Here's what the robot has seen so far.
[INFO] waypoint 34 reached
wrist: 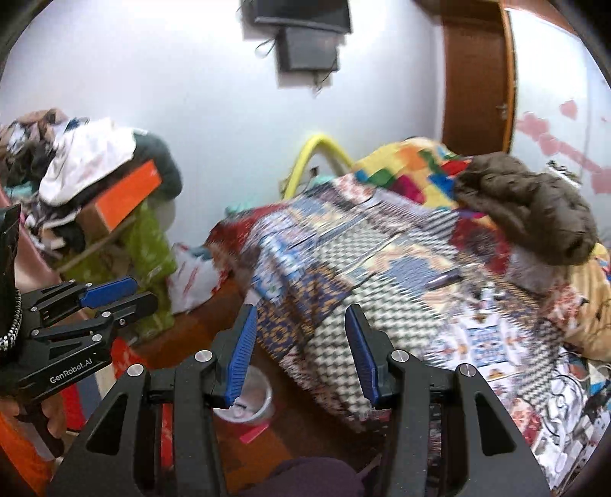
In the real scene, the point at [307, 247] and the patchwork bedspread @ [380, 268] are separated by 7 inches, point to point.
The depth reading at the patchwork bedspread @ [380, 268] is 20 inches.
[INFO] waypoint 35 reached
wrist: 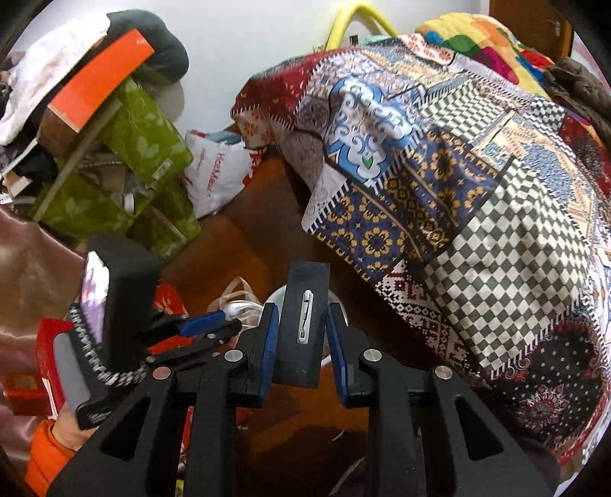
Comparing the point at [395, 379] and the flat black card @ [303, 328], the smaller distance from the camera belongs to the point at [395, 379].
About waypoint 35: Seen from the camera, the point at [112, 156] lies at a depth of 15 inches.
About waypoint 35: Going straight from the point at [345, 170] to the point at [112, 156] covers 20 inches.
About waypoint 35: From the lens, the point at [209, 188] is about 31 inches away.
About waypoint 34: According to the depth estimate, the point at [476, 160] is 24 inches from the camera.
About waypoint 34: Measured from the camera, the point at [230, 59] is 34 inches away.
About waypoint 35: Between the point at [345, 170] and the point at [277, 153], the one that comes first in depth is the point at [345, 170].
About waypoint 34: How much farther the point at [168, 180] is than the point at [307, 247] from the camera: 12 inches.
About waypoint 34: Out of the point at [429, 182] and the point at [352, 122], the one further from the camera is the point at [352, 122].
